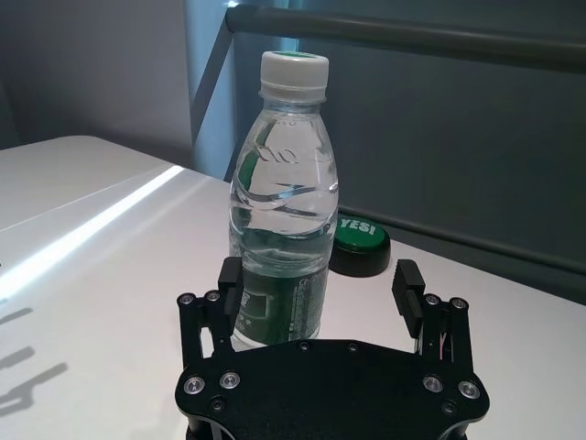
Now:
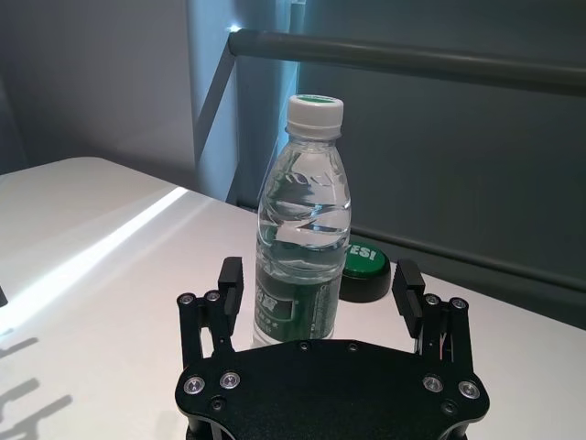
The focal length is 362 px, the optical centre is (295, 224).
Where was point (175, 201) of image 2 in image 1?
[170, 179]
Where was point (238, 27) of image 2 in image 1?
[236, 2]
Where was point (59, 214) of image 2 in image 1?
[52, 190]
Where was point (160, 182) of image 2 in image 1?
[155, 161]
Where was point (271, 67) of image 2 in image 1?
[270, 44]
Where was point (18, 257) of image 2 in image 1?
[11, 231]
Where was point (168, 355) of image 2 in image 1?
[164, 326]
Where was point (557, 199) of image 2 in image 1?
[555, 183]
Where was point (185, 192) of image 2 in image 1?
[181, 170]
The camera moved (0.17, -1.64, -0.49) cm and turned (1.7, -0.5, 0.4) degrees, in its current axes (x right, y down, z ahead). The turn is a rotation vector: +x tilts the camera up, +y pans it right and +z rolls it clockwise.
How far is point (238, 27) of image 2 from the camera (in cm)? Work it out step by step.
Match in image 1: (236, 2)
Lens distortion: small
Without the rotation = (236, 2) rotated by (-1.7, 0.5, -0.4) degrees = (239, 17)
Disparity in y = 17 − 27 = -10 px
Pixels from centre = 17 − 224 = -207 px
Depth = (focal length × move down − pixels from centre × move ahead) ÷ disparity = (362 × (-1.64) − (-207) × (-0.49)) ÷ (-10) = (-593.68 − 101.43) ÷ (-10) = -695.11 ÷ (-10) = 69.5 cm
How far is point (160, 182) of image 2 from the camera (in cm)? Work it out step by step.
Match in image 1: (155, 161)
Lens distortion: small
Without the rotation = (155, 161) rotated by (-1.7, 0.5, -0.4) degrees = (159, 173)
Disparity in y = 173 − 182 = -9 px, too small to triangulate
Estimated depth ≈ 64.3 cm
